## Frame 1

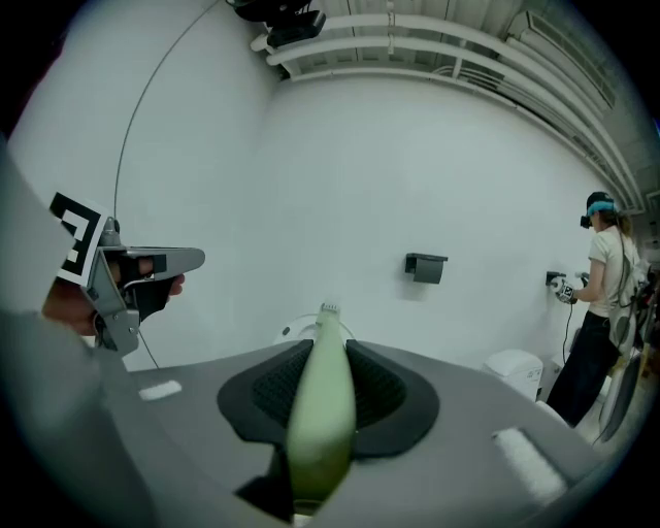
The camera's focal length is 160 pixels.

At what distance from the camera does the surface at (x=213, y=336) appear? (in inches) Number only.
30.5
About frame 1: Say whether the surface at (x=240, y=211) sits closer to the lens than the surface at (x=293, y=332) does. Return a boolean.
False
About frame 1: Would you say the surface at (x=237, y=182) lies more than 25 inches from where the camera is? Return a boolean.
True
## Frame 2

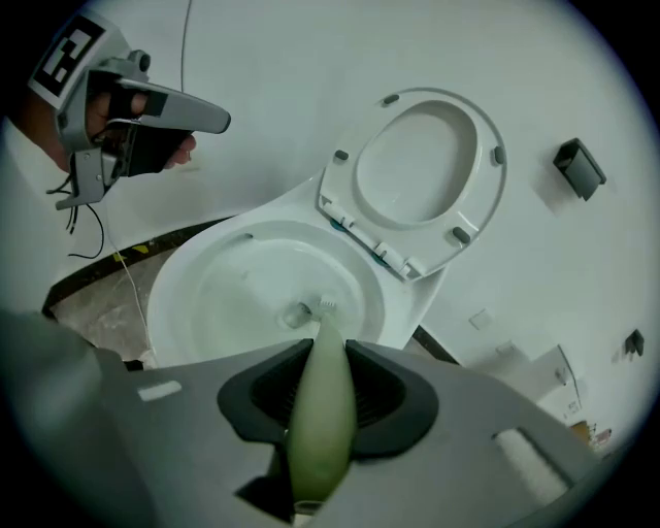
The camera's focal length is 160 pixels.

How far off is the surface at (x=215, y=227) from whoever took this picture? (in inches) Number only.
9.3
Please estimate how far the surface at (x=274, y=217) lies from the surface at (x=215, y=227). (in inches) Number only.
5.0
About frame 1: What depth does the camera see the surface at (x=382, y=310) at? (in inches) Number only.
29.7
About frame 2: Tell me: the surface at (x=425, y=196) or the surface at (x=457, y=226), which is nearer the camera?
surface at (x=457, y=226)
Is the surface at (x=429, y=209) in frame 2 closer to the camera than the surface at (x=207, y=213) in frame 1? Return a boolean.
True
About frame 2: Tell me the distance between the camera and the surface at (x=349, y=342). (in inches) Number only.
4.0
